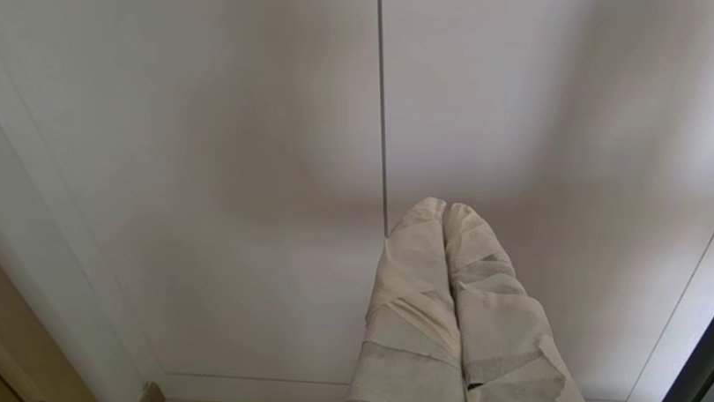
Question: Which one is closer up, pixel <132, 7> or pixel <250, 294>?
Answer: pixel <132, 7>

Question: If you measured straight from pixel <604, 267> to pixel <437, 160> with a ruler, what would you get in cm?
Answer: 30.9 centimetres

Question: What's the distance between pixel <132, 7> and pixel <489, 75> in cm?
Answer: 38.5 centimetres

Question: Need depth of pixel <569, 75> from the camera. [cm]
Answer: 64.7 centimetres

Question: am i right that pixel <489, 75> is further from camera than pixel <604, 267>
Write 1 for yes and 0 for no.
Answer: 0

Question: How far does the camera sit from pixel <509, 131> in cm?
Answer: 70.1 centimetres

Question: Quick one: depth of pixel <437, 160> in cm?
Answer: 73.9 centimetres

